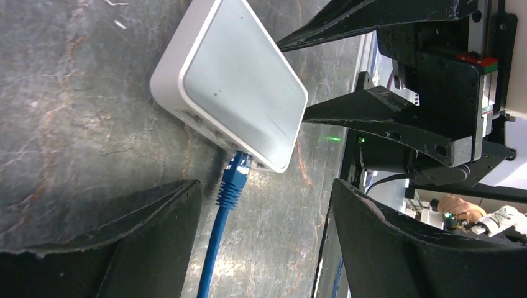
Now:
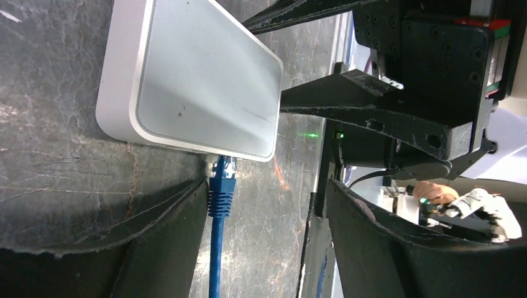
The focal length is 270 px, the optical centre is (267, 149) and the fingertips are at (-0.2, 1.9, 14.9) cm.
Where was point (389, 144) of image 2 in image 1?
[408, 150]
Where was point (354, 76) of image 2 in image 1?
[378, 92]
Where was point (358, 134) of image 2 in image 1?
[379, 140]
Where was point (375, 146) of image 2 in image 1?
[395, 151]
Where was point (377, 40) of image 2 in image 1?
[397, 52]
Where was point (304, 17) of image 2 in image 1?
[332, 36]
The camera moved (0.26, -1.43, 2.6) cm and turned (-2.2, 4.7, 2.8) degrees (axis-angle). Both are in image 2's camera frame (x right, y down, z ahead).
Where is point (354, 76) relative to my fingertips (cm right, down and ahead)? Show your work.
In image 1: (378, 92)
Lens distortion: small
Without the rotation = (378, 92) rotated by (2.2, -4.7, -2.8) degrees = (351, 78)
Disparity in x = 351 - 354 = -3 px, too small to triangulate
Depth by eye ≈ 18.5 cm
Right of the camera = (x - centre x) × depth / focal length = (354 - 267) × 18.5 / 270 = 6.0 cm
Down from the camera = (y - centre y) × depth / focal length = (76 - 149) × 18.5 / 270 = -5.0 cm
From the fingertips = (right, down, depth) - fingertips = (6.0, -5.0, 18.5) - (-0.2, 1.9, 14.9) = (6.2, -6.9, 3.6) cm
If I closed now, would that point be between the fingertips? no
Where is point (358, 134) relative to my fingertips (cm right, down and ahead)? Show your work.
In image 1: (379, 140)
Lens distortion: small
Without the rotation = (379, 140) rotated by (2.2, -4.7, -2.8) degrees = (353, 125)
Disparity in y = 125 - 134 = -9 px, too small to triangulate
Depth by eye ≈ 31.4 cm
Right of the camera = (x - centre x) × depth / focal length = (358 - 267) × 31.4 / 270 = 10.6 cm
Down from the camera = (y - centre y) × depth / focal length = (134 - 149) × 31.4 / 270 = -1.7 cm
From the fingertips = (right, down, depth) - fingertips = (10.6, -1.7, 31.4) - (-0.2, 1.9, 14.9) = (10.8, -3.6, 16.5) cm
If I closed now, would that point be between the fingertips? no
